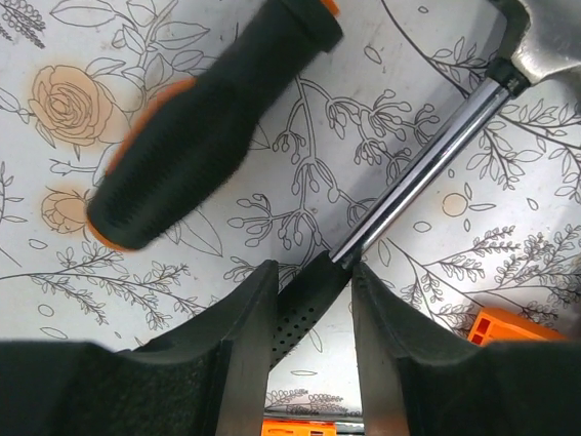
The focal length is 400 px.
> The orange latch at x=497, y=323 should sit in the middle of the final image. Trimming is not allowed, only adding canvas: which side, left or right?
right
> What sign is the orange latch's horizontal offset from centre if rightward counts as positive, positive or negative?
positive
